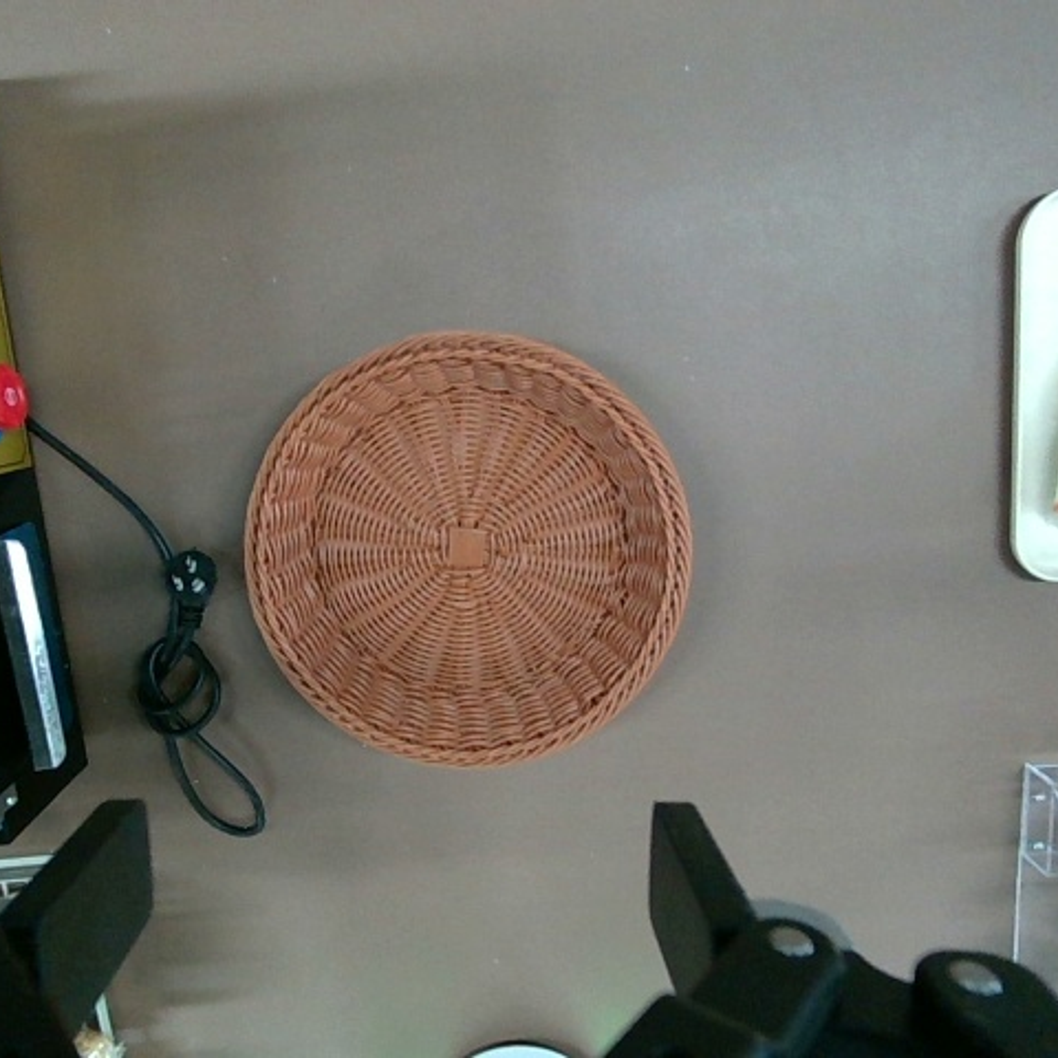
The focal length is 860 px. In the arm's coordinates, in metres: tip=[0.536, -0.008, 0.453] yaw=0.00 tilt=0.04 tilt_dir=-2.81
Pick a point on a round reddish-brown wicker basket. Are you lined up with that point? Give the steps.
Round reddish-brown wicker basket: pixel (466, 545)
Going straight down, the gripper lands at: (473, 504)
Gap right in the picture: about -0.005 m
Gap up in the picture: about -0.029 m
Picture right, in the arm's axes = (cos(yaw), sin(yaw)) = (cos(0.00), sin(0.00)) = (1.000, 0.000)
Picture up, in the arm's axes = (-sin(yaw), cos(yaw)) = (0.000, 1.000)
Move = gap right * picture right + gap up * picture up = -0.005 * (1.000, 0.000) + (-0.029) * (0.000, 1.000) = (-0.005, -0.029) m
Target = tip + move = (0.536, -0.008) + (-0.005, -0.029) = (0.531, -0.037) m
Distance to move = sqrt((-0.005)^2 + (-0.029)^2) = 0.029 m
Lined up (within 0.02 m)? 0.029 >= 0.02, so no
